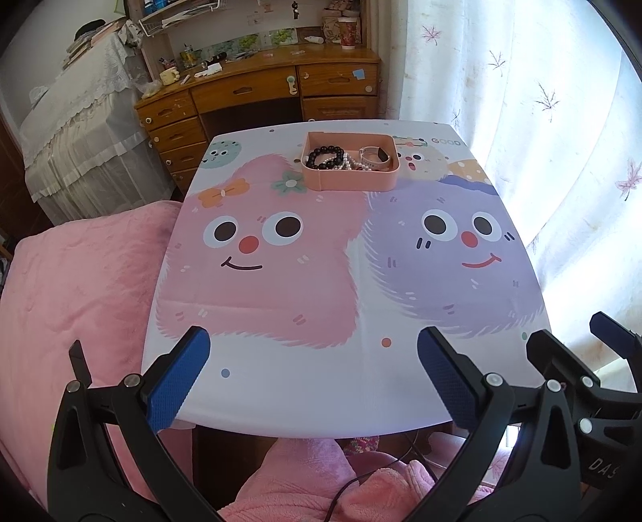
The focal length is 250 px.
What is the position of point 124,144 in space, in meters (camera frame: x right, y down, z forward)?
(-1.007, -0.568, 0.918)

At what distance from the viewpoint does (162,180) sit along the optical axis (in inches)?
49.51

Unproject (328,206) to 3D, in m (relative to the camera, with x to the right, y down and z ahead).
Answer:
(0.022, -0.078, 0.414)

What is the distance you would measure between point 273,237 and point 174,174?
3.973ft

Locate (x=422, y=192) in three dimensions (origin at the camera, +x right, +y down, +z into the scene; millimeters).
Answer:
(197, -110, 417)

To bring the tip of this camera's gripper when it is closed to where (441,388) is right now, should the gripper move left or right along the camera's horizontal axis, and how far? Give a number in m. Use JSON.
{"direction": "right", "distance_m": 0.052}

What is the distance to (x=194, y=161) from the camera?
3.843ft

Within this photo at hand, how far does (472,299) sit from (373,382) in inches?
7.36

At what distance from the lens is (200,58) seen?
1.051m

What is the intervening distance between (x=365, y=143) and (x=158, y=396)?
51.7 centimetres

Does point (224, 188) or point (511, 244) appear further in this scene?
point (224, 188)

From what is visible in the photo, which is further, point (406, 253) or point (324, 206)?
point (324, 206)

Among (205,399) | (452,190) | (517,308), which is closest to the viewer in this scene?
(205,399)

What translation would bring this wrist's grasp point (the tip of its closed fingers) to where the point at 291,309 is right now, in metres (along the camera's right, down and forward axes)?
(-0.031, 0.042, 0.194)

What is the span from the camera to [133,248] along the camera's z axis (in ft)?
1.871

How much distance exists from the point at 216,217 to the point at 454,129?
0.644m

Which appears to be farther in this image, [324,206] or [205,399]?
[324,206]

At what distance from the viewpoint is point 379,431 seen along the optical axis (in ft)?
0.762

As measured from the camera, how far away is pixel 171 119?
3.067 feet

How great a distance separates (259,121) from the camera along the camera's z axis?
1.054 m

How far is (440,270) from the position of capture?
0.333 m

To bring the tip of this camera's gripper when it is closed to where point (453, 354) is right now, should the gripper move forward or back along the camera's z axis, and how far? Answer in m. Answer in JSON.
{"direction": "back", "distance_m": 0.049}

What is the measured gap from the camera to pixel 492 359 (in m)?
0.255

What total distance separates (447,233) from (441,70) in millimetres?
521

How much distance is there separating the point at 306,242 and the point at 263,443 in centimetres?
86.5

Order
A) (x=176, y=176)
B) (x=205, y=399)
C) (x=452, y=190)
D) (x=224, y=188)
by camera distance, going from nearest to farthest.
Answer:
1. (x=205, y=399)
2. (x=452, y=190)
3. (x=224, y=188)
4. (x=176, y=176)

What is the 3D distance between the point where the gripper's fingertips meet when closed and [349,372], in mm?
188
